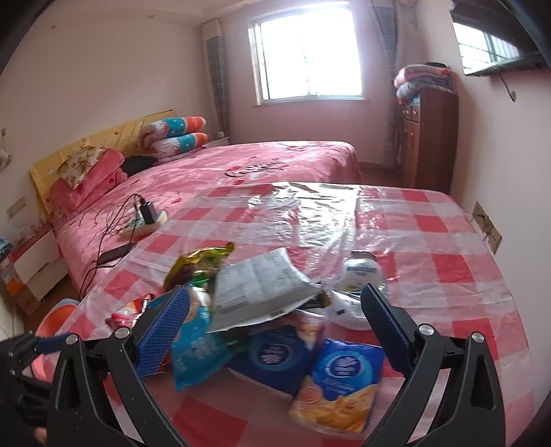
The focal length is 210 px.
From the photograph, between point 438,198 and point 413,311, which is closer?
point 413,311

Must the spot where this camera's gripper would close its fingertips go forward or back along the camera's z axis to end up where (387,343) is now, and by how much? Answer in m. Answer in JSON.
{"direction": "back", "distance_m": 0.057}

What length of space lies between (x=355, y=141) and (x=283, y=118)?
3.193ft

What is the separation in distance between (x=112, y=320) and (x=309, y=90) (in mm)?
2861

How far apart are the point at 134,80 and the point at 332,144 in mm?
2363

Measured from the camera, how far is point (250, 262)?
0.226 metres

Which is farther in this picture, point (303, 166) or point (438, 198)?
point (303, 166)

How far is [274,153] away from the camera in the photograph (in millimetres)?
1296

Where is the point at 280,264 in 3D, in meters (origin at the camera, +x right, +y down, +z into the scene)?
(0.003, 0.034, 0.194)

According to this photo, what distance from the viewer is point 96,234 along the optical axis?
2.160 feet

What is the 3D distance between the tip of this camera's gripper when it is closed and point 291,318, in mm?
51

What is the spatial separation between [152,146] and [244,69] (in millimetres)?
1693

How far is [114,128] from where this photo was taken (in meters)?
1.546

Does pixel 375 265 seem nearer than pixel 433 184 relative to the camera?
Yes

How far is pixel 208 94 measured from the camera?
2619 millimetres

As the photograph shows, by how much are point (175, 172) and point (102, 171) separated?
693 mm

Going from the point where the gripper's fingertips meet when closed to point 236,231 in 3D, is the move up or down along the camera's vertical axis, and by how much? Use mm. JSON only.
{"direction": "up", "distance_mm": 30}

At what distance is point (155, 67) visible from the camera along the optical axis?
5.769 ft

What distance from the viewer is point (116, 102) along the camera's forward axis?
149.7 centimetres

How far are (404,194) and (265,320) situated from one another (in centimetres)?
39.5

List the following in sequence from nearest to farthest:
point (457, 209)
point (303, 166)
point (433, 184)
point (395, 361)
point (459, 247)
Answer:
1. point (395, 361)
2. point (459, 247)
3. point (457, 209)
4. point (303, 166)
5. point (433, 184)

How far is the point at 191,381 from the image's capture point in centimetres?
12.3

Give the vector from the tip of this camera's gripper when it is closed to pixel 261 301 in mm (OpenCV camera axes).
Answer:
(-13, 18, 24)

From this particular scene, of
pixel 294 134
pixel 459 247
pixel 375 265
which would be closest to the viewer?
pixel 375 265

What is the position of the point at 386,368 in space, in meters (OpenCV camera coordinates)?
(0.089, 0.115, 0.128)

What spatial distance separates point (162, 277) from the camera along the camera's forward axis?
26.2 cm

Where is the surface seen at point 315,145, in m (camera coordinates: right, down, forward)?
(0.276, -0.596, 1.441)
